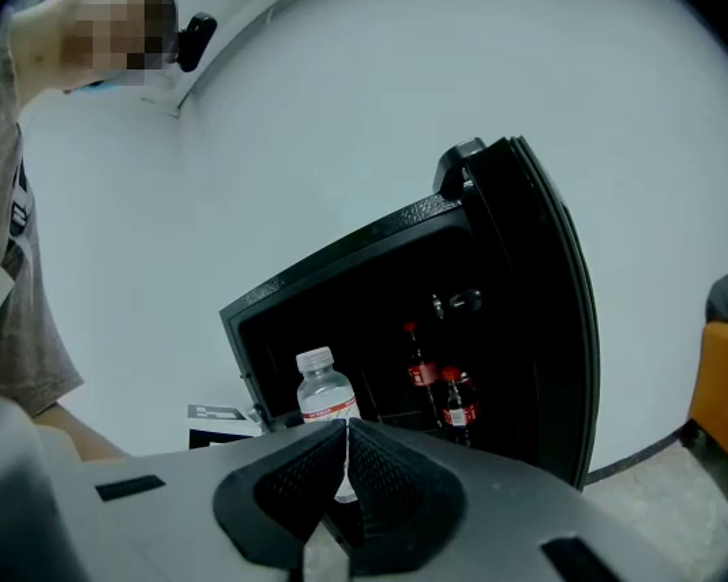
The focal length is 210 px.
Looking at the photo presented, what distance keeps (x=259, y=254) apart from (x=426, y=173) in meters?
0.651

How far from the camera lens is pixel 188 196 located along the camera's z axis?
2.787 feet

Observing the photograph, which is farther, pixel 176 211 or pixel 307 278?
pixel 176 211

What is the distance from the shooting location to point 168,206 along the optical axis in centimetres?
74.6

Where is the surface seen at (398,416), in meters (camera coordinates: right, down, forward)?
(0.100, 0.343, 0.505)

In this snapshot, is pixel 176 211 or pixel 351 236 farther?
pixel 176 211

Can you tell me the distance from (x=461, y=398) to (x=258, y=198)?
0.915 m

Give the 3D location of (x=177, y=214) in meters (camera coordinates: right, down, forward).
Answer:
(-0.916, -0.409, 0.786)

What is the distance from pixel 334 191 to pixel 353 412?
65.3cm

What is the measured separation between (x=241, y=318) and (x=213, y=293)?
2.579 ft

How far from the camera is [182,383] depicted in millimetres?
598

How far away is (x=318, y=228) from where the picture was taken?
67.7cm

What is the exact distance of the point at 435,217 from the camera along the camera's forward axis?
176 mm

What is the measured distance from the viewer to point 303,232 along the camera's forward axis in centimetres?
69.4

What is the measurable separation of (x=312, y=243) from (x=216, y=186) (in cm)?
63.9

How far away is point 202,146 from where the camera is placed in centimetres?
82.6

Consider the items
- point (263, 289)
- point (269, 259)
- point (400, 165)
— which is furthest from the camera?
point (269, 259)

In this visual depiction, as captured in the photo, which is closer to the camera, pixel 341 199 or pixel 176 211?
pixel 341 199

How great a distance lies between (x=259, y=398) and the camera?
0.267 metres

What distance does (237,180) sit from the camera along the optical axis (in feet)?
2.512

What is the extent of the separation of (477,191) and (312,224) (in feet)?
2.045

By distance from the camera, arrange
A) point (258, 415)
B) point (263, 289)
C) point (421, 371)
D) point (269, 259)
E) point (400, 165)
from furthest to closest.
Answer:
point (269, 259) → point (400, 165) → point (421, 371) → point (263, 289) → point (258, 415)

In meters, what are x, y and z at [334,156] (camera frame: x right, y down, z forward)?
(-0.093, -0.460, 0.639)
